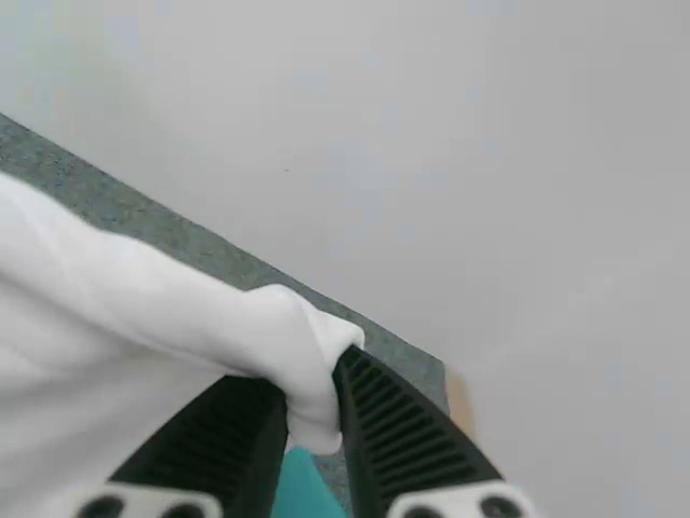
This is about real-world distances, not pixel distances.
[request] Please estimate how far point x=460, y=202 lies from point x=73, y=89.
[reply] About 43.3 cm.
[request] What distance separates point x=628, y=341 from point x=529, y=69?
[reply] About 35.4 cm.
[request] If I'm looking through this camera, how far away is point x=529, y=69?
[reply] About 47.4 cm.
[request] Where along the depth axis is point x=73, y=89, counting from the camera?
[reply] About 49.3 cm.
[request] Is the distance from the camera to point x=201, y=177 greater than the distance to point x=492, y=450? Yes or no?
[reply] No.
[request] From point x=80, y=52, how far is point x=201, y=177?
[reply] About 16.4 cm.
